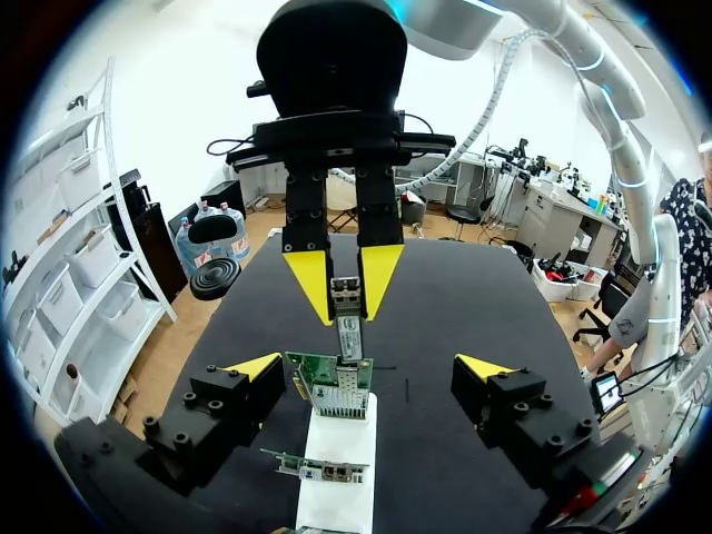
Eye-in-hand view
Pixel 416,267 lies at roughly 50.3 cm from the camera.
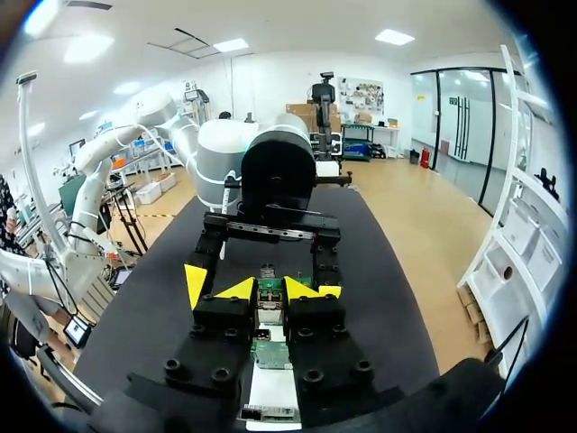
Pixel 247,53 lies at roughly 281.1 cm from the camera.
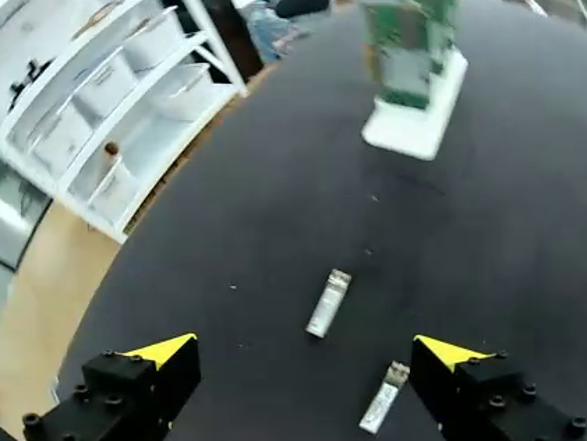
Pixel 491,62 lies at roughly 32.9 cm from the camera.
